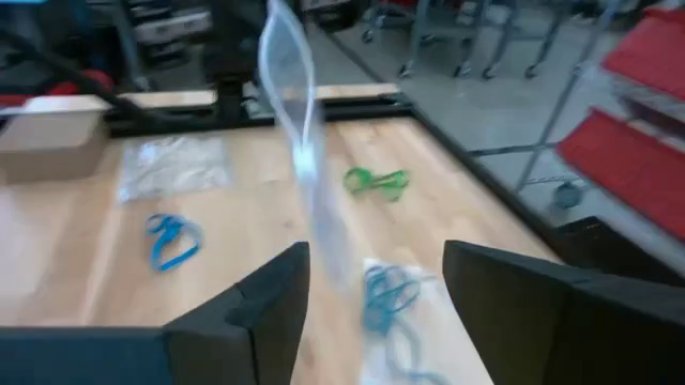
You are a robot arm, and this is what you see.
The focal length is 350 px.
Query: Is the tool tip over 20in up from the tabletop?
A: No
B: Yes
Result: A
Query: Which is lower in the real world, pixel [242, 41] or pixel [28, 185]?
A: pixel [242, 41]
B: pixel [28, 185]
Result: B
